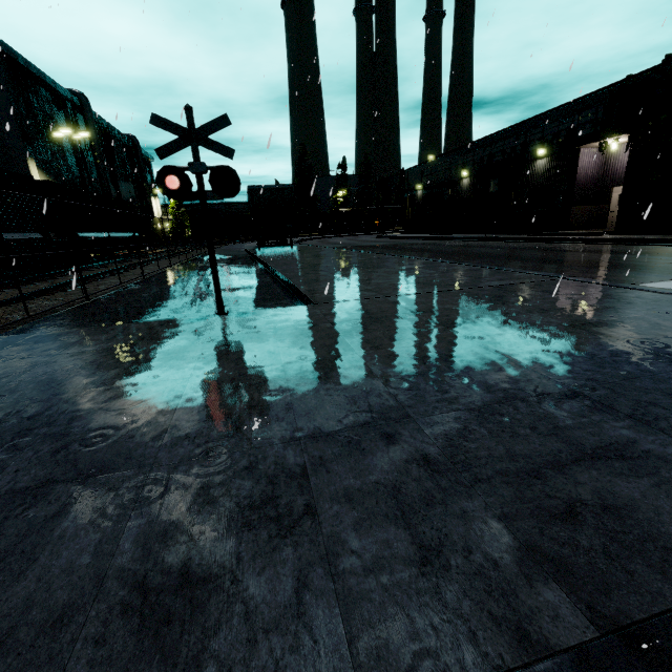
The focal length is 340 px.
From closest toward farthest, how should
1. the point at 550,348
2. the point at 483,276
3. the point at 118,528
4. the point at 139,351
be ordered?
the point at 118,528 < the point at 550,348 < the point at 139,351 < the point at 483,276

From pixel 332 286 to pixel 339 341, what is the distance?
3757mm

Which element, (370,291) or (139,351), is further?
(370,291)

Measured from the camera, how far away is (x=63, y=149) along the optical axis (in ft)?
109

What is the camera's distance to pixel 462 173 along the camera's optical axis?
32188mm

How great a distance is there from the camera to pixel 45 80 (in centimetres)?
2973

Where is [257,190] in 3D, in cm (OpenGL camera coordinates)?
(-442, 821, -1897)

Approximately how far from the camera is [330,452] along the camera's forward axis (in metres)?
1.89

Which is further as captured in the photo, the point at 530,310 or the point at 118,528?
the point at 530,310

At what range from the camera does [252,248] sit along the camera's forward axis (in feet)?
91.5

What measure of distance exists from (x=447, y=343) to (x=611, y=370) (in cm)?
132

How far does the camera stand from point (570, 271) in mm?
9156

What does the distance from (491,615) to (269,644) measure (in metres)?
0.70

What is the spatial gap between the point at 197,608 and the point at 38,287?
12302mm

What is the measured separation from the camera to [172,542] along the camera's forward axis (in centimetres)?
138

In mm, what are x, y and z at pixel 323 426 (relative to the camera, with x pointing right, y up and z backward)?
(-77, -577, -2133)

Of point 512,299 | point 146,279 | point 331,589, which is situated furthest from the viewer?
point 146,279

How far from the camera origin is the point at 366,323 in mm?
4340

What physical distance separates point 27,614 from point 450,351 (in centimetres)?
314

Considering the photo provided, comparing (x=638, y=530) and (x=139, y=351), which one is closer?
(x=638, y=530)

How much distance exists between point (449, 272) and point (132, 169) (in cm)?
6201

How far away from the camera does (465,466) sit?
172cm

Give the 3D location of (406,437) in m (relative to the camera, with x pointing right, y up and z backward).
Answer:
(0.42, -0.60, -1.98)
